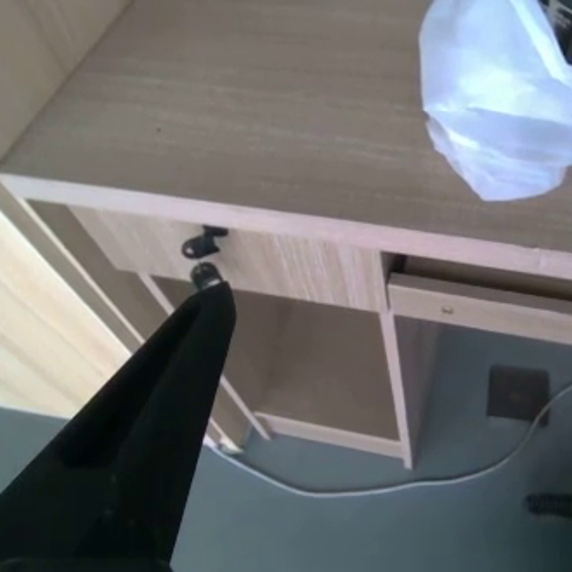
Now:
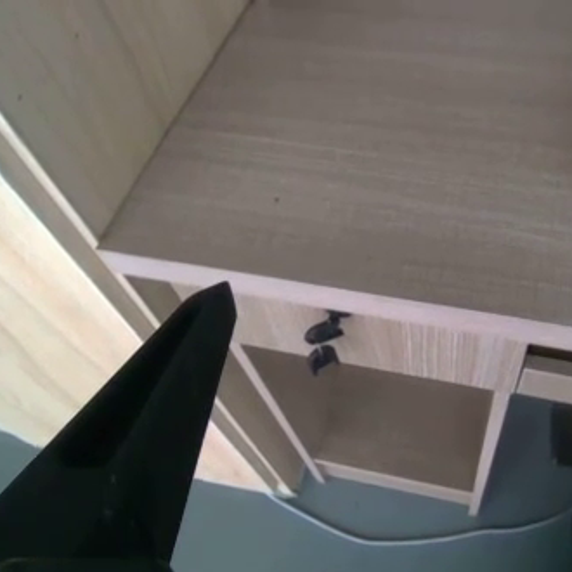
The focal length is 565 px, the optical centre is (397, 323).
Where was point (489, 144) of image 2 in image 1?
[355, 82]
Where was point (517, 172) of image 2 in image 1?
[375, 104]
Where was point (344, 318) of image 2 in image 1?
[222, 236]
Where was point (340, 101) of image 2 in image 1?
[228, 48]
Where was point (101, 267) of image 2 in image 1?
[3, 192]
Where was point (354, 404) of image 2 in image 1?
[294, 361]
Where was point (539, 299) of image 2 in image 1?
[375, 206]
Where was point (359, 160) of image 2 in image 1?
[237, 97]
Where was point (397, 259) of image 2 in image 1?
[257, 176]
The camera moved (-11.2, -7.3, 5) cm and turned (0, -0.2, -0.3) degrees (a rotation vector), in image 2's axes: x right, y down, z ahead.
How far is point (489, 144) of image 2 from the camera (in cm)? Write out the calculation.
In image 1: (355, 82)
Lens distortion: small
Corrected for the turn = (355, 82) rotated by (0, 0.2, 0.3) degrees = (358, 82)
Shift in x = 358 - 489 = -131 px
Pixels from centre = 358 - 397 = -39 px
Depth = (focal length * move right - pixels from centre * move ahead) / shift = (565 * (-11.2) - (-39) * 5) / (-131) = (-6328 - (-195)) / (-131) = -6133 / (-131) = 46.8 cm
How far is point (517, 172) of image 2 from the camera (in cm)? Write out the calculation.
In image 1: (375, 104)
Lens distortion: small
Corrected for the turn = (375, 104) rotated by (0, 0.2, 0.3) degrees = (378, 104)
Shift in x = 378 - 517 = -139 px
Pixels from centre = 378 - 397 = -19 px
Depth = (focal length * move right - pixels from centre * move ahead) / shift = (565 * (-11.2) - (-19) * 5) / (-139) = (-6328 - (-95)) / (-139) = -6233 / (-139) = 44.8 cm
